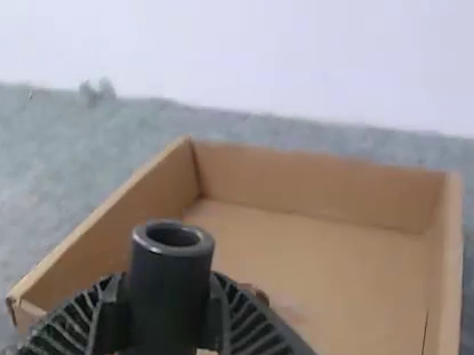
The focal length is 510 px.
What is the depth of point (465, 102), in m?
0.359
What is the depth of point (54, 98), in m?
0.488
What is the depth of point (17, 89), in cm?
51.6
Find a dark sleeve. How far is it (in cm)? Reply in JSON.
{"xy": [163, 322], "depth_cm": 11.2}
